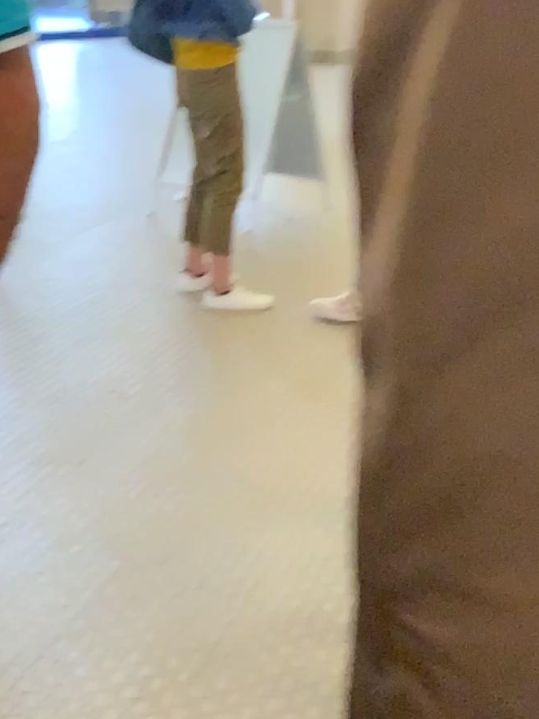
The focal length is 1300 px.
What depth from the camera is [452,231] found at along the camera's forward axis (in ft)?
1.22

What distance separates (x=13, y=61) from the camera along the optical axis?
1540 mm

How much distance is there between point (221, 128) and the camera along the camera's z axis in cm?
492

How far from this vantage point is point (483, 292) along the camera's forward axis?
0.37 m

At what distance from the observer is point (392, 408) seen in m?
0.41

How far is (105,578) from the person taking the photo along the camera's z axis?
9.63ft

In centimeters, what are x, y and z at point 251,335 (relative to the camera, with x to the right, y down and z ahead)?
(-6, -9, 465)

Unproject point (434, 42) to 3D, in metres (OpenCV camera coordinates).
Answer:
(0.05, -0.09, 0.37)

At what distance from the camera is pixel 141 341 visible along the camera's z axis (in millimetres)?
4557

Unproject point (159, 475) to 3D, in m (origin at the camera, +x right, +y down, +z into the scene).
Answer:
(-0.29, 0.31, 3.48)

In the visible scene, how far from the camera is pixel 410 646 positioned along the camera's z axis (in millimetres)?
434

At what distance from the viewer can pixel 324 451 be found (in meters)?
3.64
